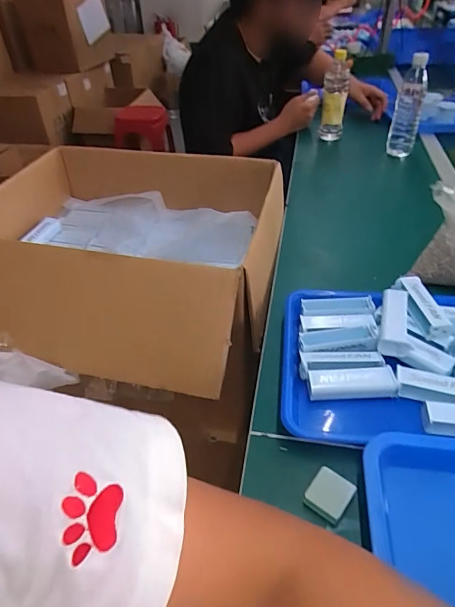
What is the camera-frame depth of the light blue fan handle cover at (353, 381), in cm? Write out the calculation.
Opposite edges: (307, 386), (397, 381)
True size across the line of sight ~ 10.9 cm
Size in the image = sqrt((397 - 307)**2 + (386 - 381)**2) = 90 px
Focal length ~ 400 px
Distance from the camera = focal length * true size / size in the image = 400 * 10.9 / 90 = 48.4 cm
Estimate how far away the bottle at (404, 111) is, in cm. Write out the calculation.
Opposite edges: (421, 52), (396, 158)
True size across the line of sight ~ 27.2 cm
Size in the image = sqrt((421 - 396)**2 + (158 - 52)**2) = 109 px
Distance from the camera = focal length * true size / size in the image = 400 * 27.2 / 109 = 99.8 cm
